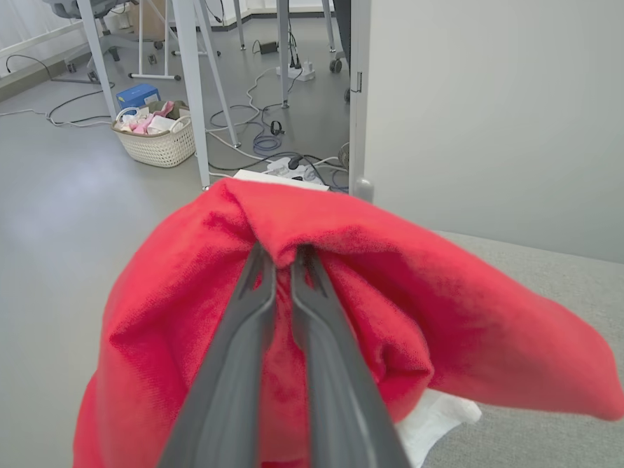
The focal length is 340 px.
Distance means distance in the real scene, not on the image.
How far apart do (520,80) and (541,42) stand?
2.03 inches

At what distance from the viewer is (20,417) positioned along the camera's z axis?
0.620m

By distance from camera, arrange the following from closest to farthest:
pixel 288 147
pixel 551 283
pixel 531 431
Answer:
pixel 531 431
pixel 551 283
pixel 288 147

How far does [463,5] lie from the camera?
0.448m

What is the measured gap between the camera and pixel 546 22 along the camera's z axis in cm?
42.8

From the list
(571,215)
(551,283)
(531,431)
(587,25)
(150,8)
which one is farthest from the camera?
(150,8)

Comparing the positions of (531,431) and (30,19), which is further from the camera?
(30,19)

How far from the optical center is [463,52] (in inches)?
19.17

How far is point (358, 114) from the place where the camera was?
616 millimetres

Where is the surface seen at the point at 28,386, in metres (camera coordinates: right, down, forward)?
(-0.611, 0.333, 0.663)

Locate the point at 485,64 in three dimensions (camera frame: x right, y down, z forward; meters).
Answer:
(0.237, -0.232, 0.486)

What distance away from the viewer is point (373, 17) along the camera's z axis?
49.9cm

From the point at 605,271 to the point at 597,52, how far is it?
0.264 m

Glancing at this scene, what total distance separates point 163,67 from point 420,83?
6.907 ft

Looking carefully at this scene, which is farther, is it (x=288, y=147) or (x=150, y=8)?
(x=150, y=8)

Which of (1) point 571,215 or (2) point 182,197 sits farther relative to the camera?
(2) point 182,197

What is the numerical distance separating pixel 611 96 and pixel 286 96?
4.391 feet

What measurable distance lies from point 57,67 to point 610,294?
304.9 centimetres

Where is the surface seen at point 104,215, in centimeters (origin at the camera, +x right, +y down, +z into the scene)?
(-69.0, -6.2, 106.0)

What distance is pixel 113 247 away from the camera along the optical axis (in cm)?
95.3

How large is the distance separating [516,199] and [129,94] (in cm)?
137.6

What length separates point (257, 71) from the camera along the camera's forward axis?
76.85 inches

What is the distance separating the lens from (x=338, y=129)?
1394 millimetres
